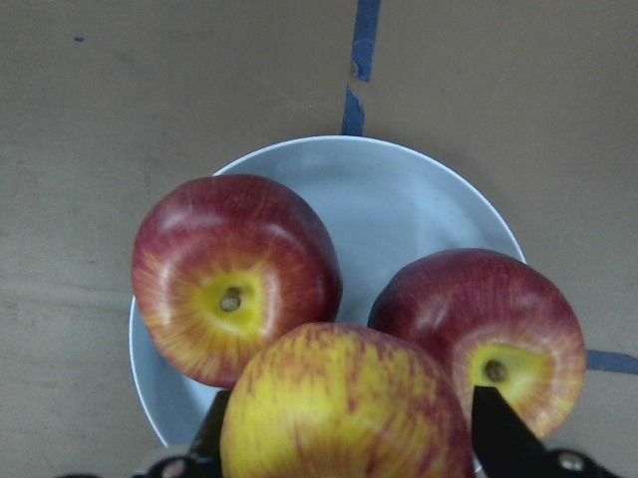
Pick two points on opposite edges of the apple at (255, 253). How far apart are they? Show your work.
Physical size ≈ 6.8 cm
Endpoints: (145, 325), (316, 214)
Size in pixels = sqrt((316 - 145)^2 + (325 - 214)^2) = 204 px
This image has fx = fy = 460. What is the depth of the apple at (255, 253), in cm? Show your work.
Depth = focal length * physical size / size in pixels = 460 * 6.8 / 204 = 15.3 cm
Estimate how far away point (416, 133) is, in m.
0.213
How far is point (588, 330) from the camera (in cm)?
22.8
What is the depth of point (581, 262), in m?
0.223
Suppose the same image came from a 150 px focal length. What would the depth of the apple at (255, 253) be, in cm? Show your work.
Depth = focal length * physical size / size in pixels = 150 * 6.8 / 204 = 5.0 cm
